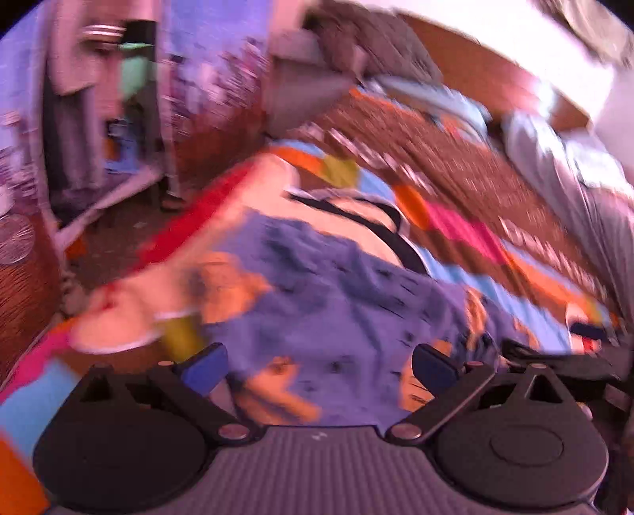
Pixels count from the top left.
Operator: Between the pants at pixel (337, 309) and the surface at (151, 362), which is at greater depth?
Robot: pants at pixel (337, 309)
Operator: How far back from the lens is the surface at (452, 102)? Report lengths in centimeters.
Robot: 122.2
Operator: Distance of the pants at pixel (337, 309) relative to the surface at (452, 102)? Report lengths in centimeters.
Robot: 152.2
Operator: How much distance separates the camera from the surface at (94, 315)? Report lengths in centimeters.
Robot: 15.9
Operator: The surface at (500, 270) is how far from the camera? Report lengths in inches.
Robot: 15.1
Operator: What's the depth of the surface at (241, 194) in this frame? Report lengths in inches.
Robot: 11.4
